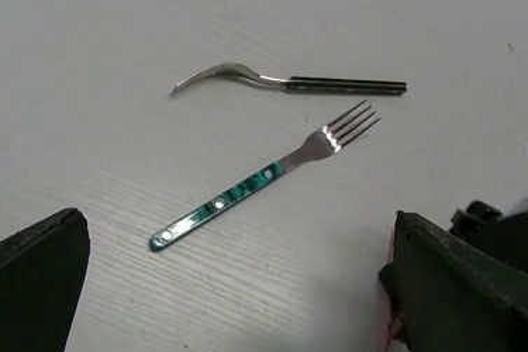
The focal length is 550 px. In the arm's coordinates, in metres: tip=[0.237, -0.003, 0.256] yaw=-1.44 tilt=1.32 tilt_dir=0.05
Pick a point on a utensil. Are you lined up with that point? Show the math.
Utensil: pixel (323, 142)
Spot straight below the gripper: (133, 334)
Offset right in the image ≈ 0.139 m
Offset up in the image ≈ 0.158 m
Image right, in the arm's axes = (cos(yaw), sin(yaw)) = (cos(-1.44), sin(-1.44)) = (0.130, -0.991)
Image up, in the arm's axes = (-sin(yaw), cos(yaw)) = (0.991, 0.130)
Move = offset right × image right + offset up × image up = 0.139 × (0.130, -0.991) + 0.158 × (0.991, 0.130) = (0.175, -0.117) m
Goal = tip + move = (0.237, -0.003) + (0.175, -0.117) = (0.412, -0.120) m
Length of the move = √(0.175² + (-0.117)²) = 0.211 m
Lined up (within 0.02 m)? 0.211 ≥ 0.02, so no
